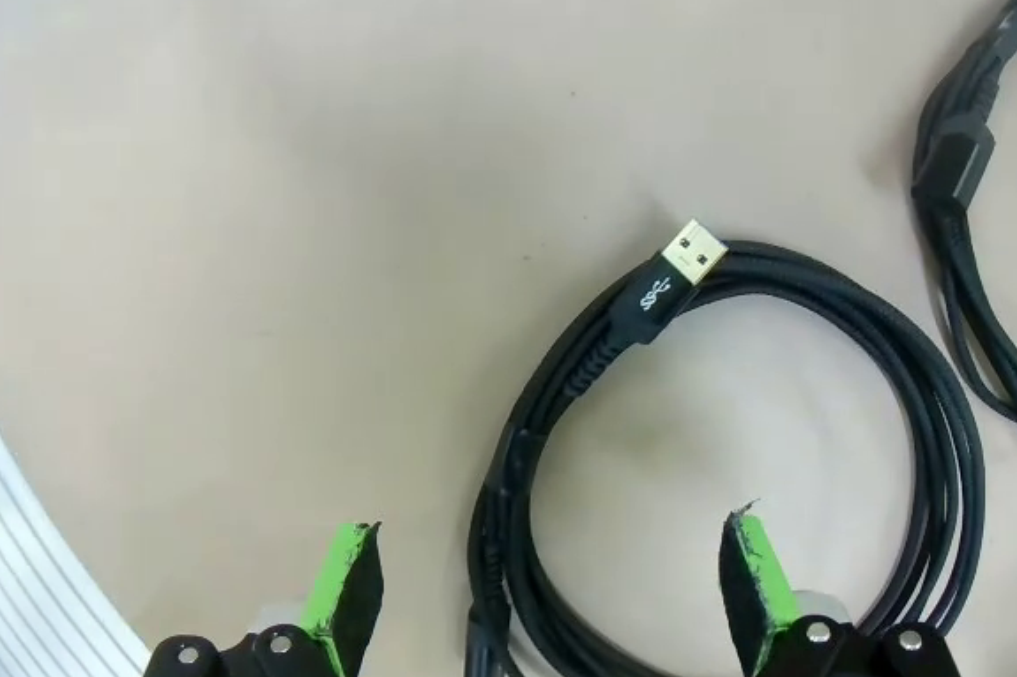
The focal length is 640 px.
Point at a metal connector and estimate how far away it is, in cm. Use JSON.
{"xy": [695, 250], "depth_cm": 15.5}
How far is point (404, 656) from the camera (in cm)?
20.3
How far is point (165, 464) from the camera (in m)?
0.196
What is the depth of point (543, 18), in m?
0.175
